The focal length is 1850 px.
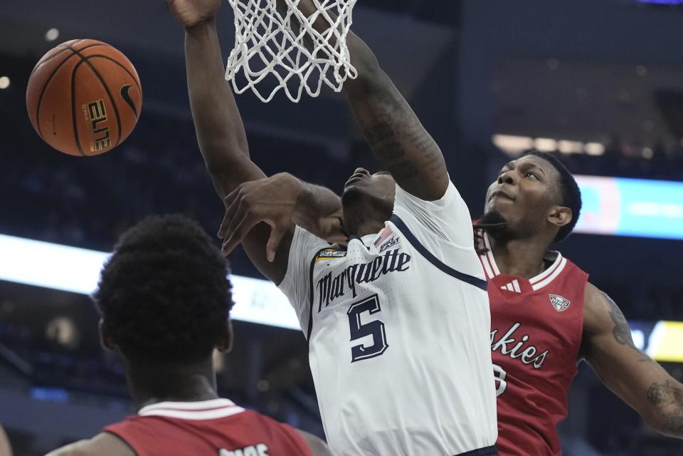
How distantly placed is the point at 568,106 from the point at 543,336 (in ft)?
88.9

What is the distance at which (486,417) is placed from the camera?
17.4 feet

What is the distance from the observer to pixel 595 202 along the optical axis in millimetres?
27719

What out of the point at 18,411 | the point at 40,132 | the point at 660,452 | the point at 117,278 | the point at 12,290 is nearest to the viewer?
the point at 117,278

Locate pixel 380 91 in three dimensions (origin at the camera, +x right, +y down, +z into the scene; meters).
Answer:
(0.12, -0.40, 5.49)

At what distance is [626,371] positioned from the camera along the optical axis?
6613mm

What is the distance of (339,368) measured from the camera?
5406 millimetres

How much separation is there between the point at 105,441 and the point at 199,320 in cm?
31

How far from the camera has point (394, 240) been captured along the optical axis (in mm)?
5574

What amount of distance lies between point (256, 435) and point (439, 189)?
6.46 feet

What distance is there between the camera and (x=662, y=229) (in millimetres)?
28000

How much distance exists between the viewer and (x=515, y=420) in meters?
6.32

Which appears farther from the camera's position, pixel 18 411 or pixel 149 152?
pixel 149 152

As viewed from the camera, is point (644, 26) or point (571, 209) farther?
point (644, 26)

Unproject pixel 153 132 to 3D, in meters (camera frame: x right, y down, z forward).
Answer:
(-3.03, -1.53, 29.70)

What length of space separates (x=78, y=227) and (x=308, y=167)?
6.36 meters

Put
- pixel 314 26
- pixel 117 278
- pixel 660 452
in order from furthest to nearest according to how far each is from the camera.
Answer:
pixel 660 452 → pixel 314 26 → pixel 117 278

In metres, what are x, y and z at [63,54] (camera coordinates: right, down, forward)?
(-1.11, -0.69, 7.38)

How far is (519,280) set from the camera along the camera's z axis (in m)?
6.84

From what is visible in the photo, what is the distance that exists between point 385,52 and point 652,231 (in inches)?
199

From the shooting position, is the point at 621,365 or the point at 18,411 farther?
the point at 18,411

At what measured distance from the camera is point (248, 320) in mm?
25219

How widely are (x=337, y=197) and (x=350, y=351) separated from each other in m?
1.00
